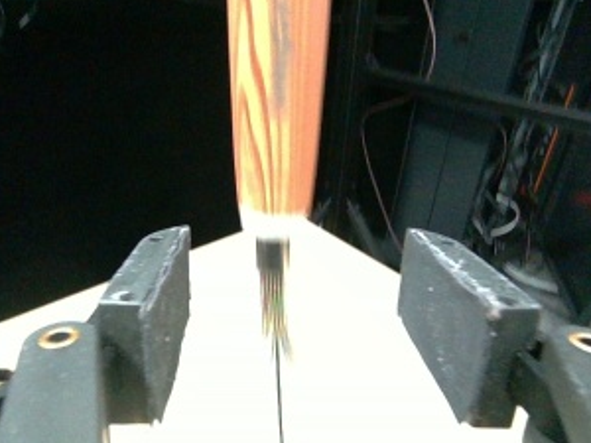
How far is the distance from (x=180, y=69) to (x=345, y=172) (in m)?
0.65

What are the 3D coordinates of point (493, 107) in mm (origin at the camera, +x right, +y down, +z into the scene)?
(482, -281, 1104)

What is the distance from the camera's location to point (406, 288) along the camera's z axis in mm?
101

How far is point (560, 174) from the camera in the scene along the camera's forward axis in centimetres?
159.9

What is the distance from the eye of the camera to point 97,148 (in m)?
1.07

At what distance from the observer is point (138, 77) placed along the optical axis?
3.529 feet

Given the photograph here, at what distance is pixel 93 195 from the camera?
1.11 meters

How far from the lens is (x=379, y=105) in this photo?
4.479 feet

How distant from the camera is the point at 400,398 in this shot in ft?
1.39

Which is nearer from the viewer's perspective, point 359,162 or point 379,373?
point 379,373

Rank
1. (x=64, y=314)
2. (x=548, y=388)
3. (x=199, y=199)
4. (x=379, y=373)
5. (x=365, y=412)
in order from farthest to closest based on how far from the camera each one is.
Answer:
(x=199, y=199) > (x=64, y=314) > (x=379, y=373) > (x=365, y=412) > (x=548, y=388)

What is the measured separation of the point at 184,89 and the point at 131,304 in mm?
1207

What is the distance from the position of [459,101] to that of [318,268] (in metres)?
0.78

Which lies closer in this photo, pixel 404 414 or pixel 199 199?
pixel 404 414

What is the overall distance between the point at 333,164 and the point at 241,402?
3.933 feet

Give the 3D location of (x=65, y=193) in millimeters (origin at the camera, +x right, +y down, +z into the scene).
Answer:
(-594, -72, 1055)

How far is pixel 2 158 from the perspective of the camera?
927 mm

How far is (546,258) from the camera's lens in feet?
5.47

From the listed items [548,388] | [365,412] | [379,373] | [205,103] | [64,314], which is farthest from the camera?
[205,103]

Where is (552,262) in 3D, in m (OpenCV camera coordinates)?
(0.914, 0.149, 1.621)

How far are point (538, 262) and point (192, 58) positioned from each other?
1459 millimetres

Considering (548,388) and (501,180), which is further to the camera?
(501,180)

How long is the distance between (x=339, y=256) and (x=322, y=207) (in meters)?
1.04
